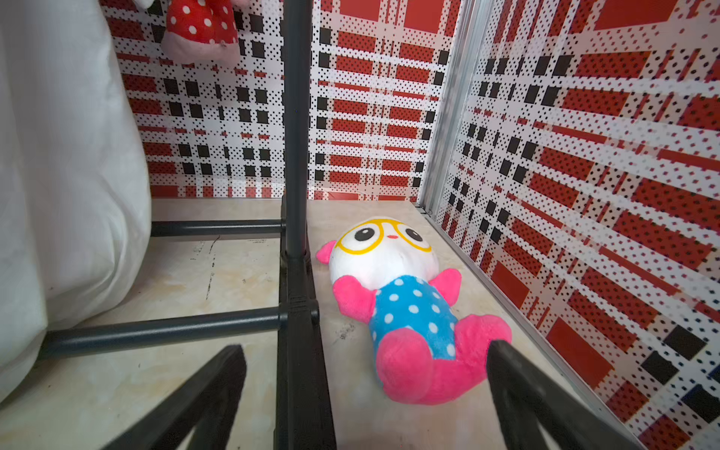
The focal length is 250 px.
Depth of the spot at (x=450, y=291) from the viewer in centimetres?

Approximately 25.0cm

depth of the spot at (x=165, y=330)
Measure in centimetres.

Approximately 22.1cm

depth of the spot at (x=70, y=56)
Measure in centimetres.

Approximately 20.2cm

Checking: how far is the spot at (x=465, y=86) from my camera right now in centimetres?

Approximately 48.9cm

